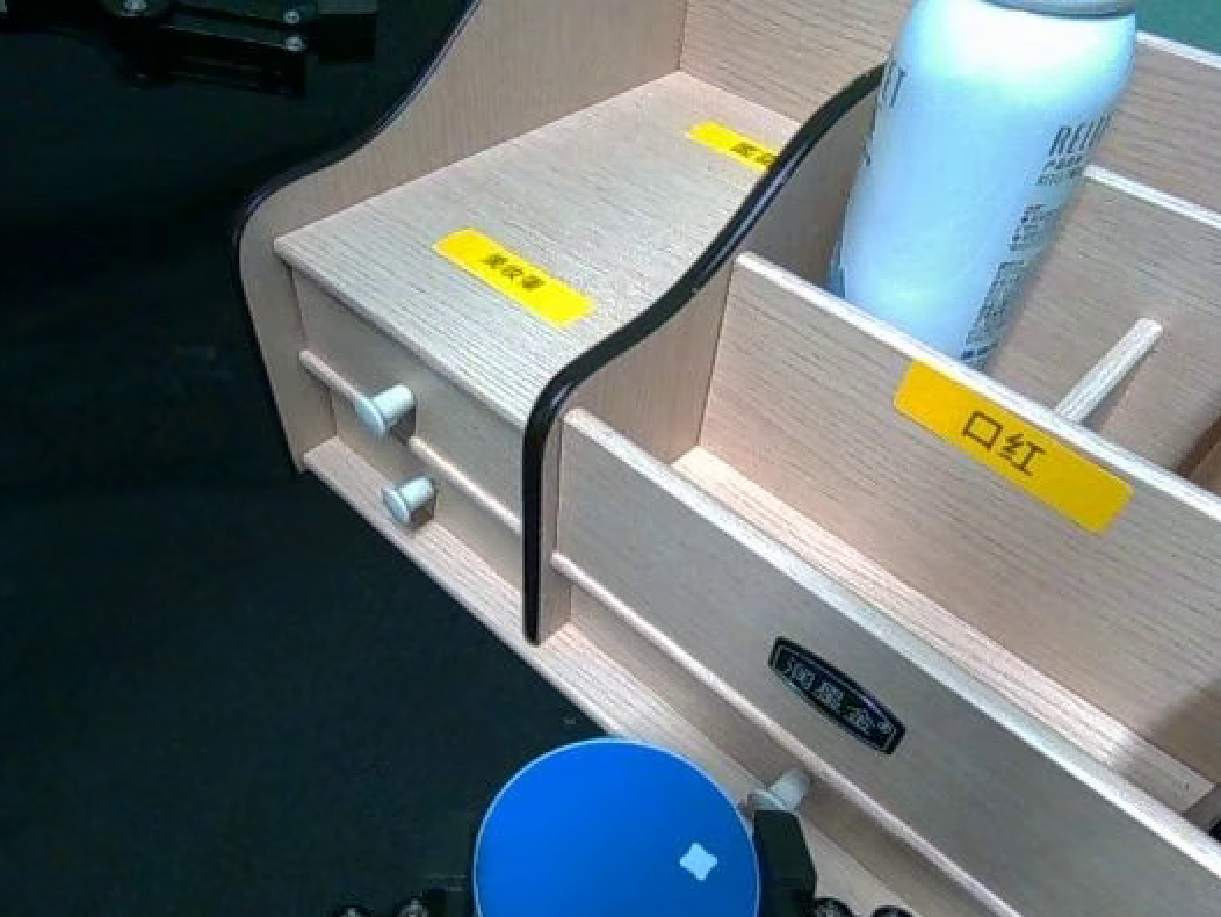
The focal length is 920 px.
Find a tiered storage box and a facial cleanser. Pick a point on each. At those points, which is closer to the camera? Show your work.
Tiered storage box: at (602, 210), depth ≈ 26.5 cm
Facial cleanser: at (985, 163), depth ≈ 17.2 cm
Comparison: 17.2 < 26.5
Closer: facial cleanser
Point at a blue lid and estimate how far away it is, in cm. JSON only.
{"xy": [616, 869], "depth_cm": 16.9}
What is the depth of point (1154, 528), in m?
0.173
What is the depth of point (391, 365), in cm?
24.0
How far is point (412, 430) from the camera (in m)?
0.252
